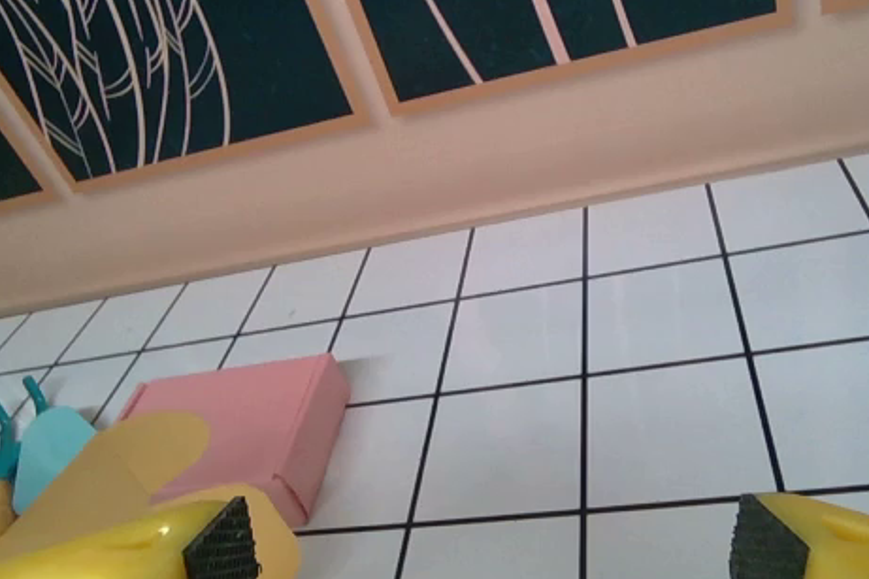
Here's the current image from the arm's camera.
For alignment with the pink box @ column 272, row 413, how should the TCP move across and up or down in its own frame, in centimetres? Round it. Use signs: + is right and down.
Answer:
[-13, 22]
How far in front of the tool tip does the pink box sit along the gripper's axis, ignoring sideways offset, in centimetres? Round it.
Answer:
31
